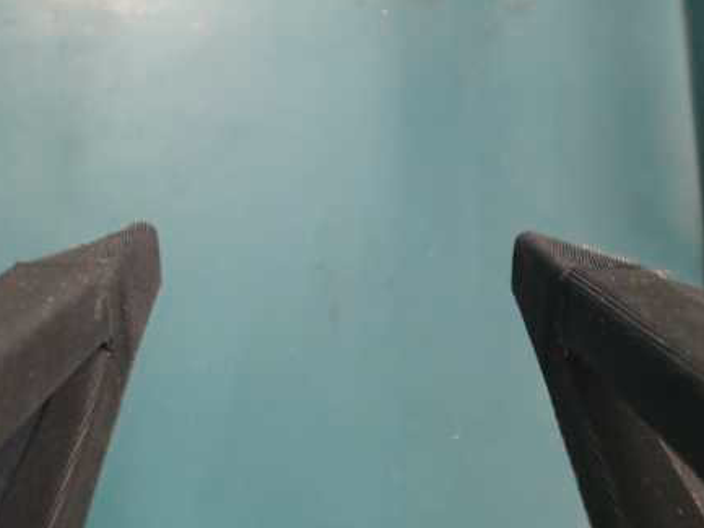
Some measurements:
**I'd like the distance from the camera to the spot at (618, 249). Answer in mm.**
289 millimetres

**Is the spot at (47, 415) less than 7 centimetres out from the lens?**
No

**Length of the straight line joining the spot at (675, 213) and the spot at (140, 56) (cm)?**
16.3 centimetres

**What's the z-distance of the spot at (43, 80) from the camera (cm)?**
30.0 centimetres

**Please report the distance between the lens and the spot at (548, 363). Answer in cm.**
14.8 centimetres

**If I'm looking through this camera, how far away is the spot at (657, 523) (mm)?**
127 millimetres

